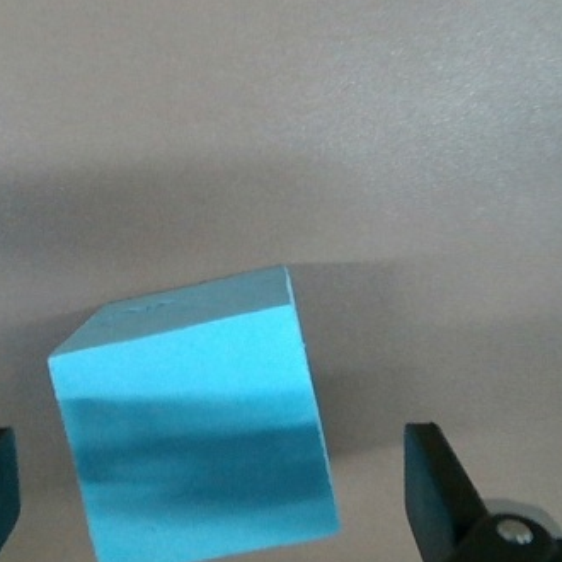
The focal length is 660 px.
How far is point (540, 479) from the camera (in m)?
0.217
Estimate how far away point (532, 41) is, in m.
0.207
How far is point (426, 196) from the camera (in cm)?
21.1
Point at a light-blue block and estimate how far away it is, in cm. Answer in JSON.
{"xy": [186, 395], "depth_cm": 16.0}
